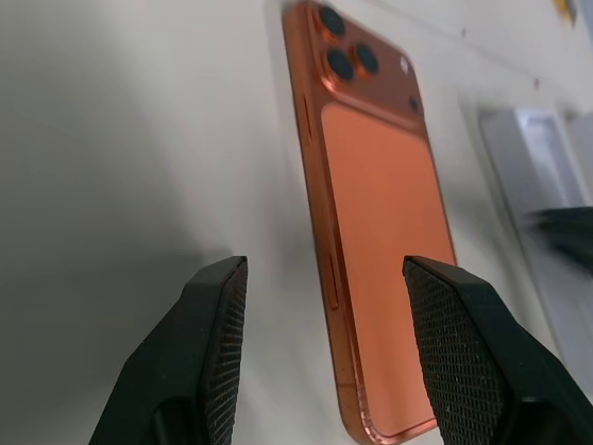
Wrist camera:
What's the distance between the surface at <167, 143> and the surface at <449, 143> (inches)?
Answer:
6.6 in.
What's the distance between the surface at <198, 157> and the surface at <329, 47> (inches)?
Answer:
2.9 in.
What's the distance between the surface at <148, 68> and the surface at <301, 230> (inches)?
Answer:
2.5 in.
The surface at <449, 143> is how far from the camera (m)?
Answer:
0.230 m.
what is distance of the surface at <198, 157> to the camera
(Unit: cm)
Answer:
11.5 cm.
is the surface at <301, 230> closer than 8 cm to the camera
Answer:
No.
